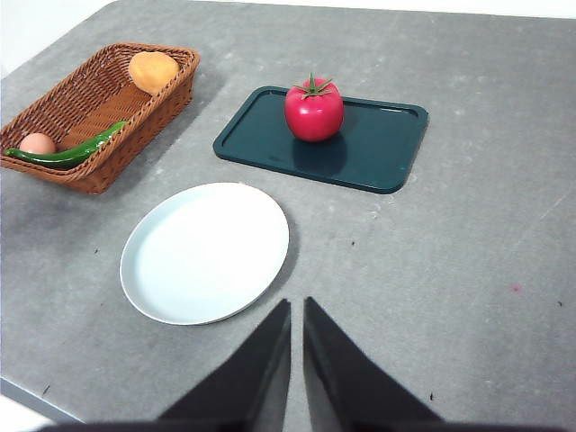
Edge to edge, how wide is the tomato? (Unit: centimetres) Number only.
7.6
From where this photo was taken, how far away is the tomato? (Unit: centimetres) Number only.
49.8
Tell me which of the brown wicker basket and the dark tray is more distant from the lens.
brown wicker basket
